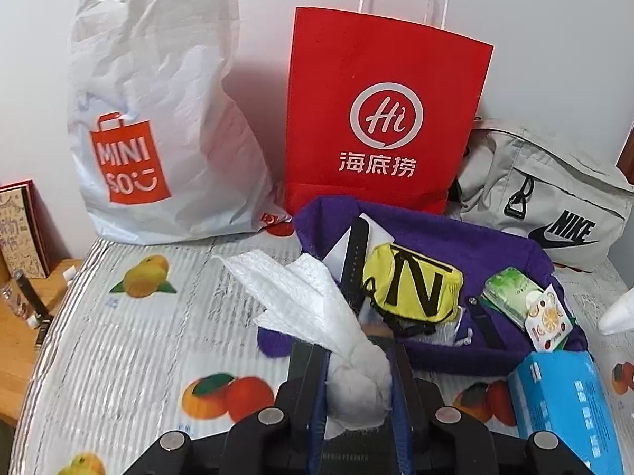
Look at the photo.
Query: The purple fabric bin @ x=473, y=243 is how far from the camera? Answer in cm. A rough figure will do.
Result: About 44 cm.
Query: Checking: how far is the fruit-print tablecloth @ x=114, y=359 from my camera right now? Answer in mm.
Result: I'd estimate 244 mm.
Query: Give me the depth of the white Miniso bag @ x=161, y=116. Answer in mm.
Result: Roughly 224 mm.
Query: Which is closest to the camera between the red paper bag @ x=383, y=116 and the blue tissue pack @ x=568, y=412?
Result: The blue tissue pack is nearer.
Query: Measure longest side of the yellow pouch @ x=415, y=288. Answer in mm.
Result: It measures roughly 107 mm.
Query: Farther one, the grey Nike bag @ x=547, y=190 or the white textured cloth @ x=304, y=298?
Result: Probably the grey Nike bag.
